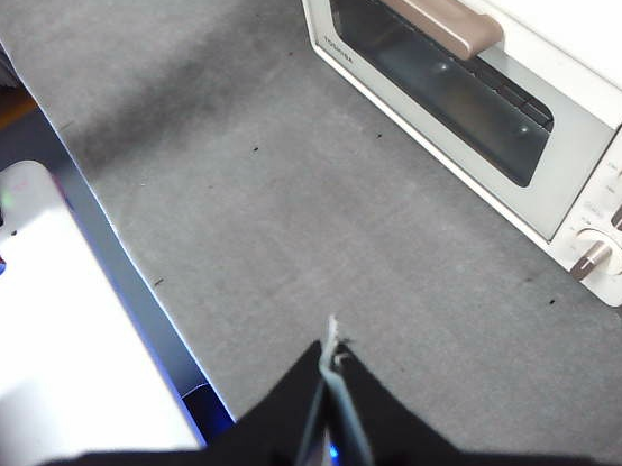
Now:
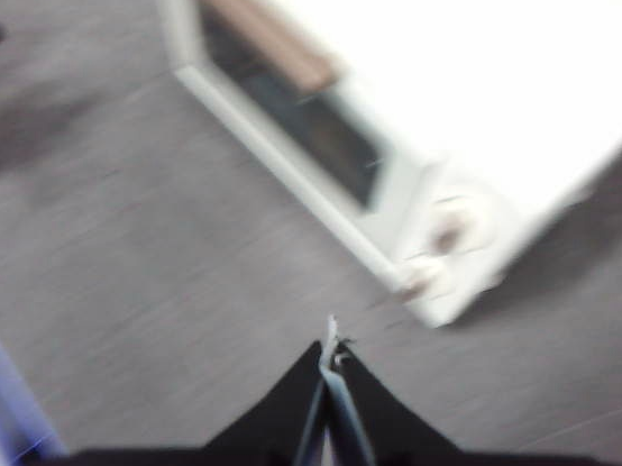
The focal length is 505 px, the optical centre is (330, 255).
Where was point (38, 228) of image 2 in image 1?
[199, 197]
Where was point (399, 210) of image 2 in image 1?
[567, 179]
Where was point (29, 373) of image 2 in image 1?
[194, 328]
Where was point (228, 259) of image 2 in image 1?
[371, 230]
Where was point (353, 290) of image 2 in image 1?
[501, 265]
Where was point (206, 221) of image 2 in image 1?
[349, 192]
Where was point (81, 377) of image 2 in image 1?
[237, 336]
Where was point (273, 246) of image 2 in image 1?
[416, 217]
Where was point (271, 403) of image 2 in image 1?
on the gripper
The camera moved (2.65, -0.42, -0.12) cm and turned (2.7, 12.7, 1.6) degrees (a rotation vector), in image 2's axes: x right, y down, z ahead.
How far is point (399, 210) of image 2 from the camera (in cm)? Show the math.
Match in image 1: (567, 179)
Lens distortion: small
Corrected for the turn = (567, 179) rotated by (-2.7, -12.7, -1.6) degrees = (439, 203)
Shift in x = 439 - 399 = 40 px
Pixels from centre = 439 - 330 = 109 px
Depth = (focal length * move right - pixels from centre * move ahead) / shift = (505 * 2.65 - 109 * (-0.12)) / 40 = (1338.25 - (-13.08)) / 40 = 1351.33 / 40 = 33.8 cm
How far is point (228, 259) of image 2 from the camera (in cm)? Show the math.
Match in image 1: (371, 230)
Lens distortion: small
Corrected for the turn = (371, 230) rotated by (-2.7, -12.7, -1.6) degrees = (258, 254)
Shift in x = 258 - 228 = 30 px
Pixels from centre = 258 - 330 = -72 px
Depth = (focal length * move right - pixels from centre * move ahead) / shift = (505 * 2.65 - (-72) * (-0.12)) / 30 = (1338.25 - 8.64) / 30 = 1329.61 / 30 = 44.3 cm
